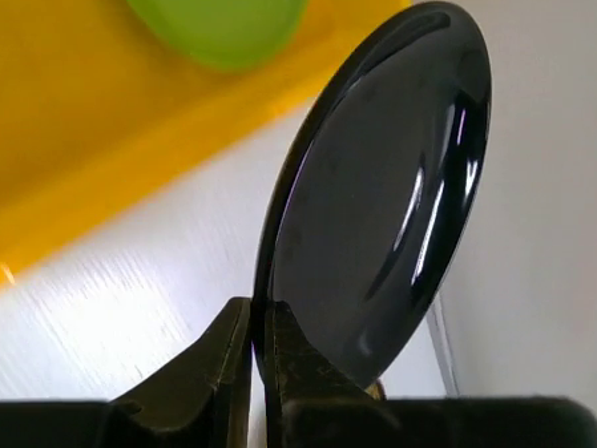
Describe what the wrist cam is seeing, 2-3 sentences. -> A glossy black plate is tilted on edge at the tips of a dark gripper, over a white surface. A blurry yellow-orange area with a round green item on it fills the upper left. A plain pale grey area is on the right.
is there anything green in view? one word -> Yes
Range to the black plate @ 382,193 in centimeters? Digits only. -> 16.8
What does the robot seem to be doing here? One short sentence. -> It seems to be picking up or moving a black plate by its rim.
